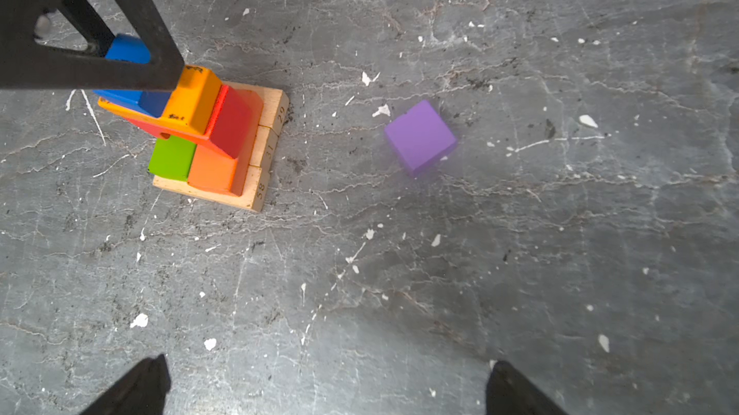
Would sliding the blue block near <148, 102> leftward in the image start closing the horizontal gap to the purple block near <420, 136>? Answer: No.
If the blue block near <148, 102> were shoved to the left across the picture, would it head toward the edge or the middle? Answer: The edge.
